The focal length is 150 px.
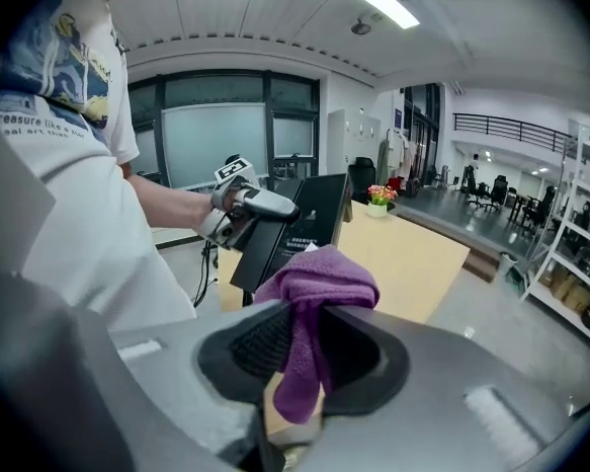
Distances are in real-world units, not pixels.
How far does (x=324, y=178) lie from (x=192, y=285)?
1.660m

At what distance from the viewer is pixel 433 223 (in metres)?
1.895

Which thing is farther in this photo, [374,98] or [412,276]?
[374,98]

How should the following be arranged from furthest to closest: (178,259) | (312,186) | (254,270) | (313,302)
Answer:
(178,259) > (312,186) > (254,270) > (313,302)

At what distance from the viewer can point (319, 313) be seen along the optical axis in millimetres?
95

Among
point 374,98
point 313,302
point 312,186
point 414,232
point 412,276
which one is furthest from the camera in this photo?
point 374,98

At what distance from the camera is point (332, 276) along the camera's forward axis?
0.325 feet

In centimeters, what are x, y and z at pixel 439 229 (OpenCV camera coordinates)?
(213.6, -7.5, 173.0)

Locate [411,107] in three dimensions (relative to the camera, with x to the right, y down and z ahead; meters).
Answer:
(3.171, -3.538, 2.752)

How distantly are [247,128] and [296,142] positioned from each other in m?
0.846

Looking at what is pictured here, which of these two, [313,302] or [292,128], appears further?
[292,128]

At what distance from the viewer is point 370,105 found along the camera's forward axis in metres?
2.211

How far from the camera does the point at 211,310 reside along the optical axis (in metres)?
1.153

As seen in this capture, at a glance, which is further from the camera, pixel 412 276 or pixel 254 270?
pixel 412 276

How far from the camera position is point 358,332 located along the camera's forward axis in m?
0.069

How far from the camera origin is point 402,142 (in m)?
2.517

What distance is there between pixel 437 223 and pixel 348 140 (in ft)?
6.409

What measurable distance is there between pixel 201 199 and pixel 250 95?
265.6 cm

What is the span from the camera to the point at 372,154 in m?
2.245

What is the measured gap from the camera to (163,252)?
6.022ft

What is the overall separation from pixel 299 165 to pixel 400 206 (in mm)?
2076

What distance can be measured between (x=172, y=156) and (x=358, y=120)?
2821 millimetres

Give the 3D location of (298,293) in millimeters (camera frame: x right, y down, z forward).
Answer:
(2, 37, 97)
